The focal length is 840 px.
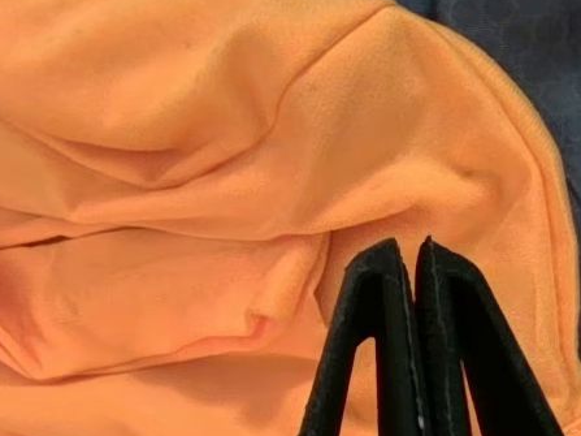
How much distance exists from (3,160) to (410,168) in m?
0.11

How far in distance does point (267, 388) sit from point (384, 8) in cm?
9.3

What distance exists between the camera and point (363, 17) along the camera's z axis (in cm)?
19.0

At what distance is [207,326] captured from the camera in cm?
20.6

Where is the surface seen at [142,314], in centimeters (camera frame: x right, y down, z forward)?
(-3.8, 2.5, 21.8)

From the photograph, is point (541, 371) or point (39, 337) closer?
point (541, 371)

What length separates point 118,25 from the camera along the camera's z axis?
8.01 inches

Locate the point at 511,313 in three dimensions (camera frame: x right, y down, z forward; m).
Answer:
(0.049, 0.021, 0.179)

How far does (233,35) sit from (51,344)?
0.325 ft

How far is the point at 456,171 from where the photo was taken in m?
0.19

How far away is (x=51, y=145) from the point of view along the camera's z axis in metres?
0.22

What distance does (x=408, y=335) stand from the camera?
106mm

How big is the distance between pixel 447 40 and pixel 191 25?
5.8 centimetres

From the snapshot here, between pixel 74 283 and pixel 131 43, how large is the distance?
0.07 m

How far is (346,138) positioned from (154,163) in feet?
0.17

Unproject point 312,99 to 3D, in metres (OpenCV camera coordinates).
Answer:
(0.005, -0.026, 0.188)

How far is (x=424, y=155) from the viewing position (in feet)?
0.62

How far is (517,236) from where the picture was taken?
0.588 feet

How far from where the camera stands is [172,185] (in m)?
0.21
